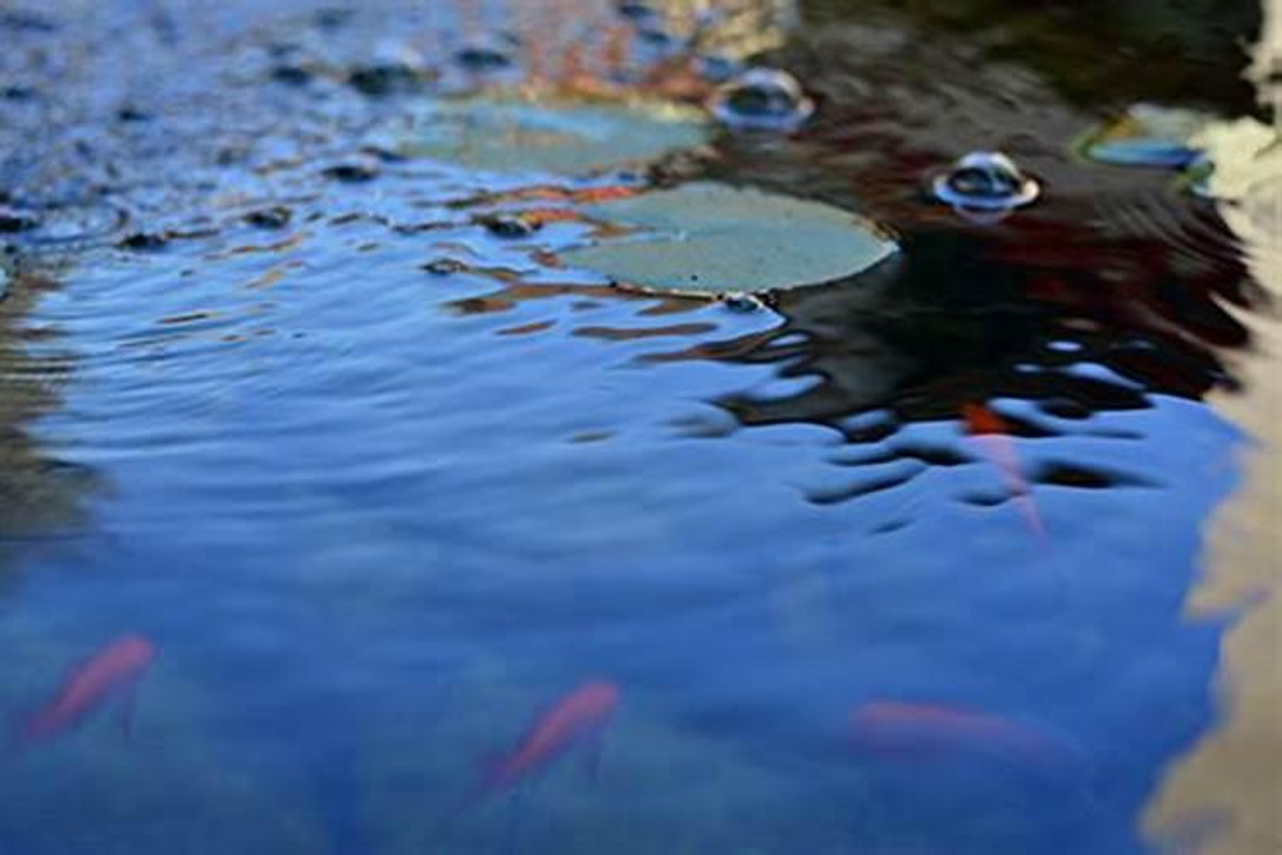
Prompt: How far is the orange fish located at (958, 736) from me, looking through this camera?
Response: 74.7 centimetres

